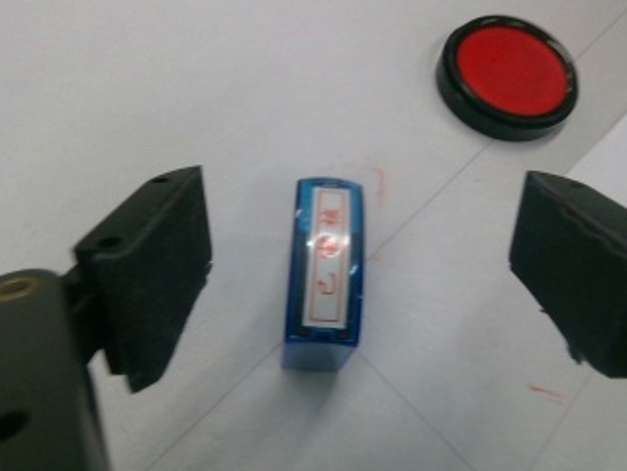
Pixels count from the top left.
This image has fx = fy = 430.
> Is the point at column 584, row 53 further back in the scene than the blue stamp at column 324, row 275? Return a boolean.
true
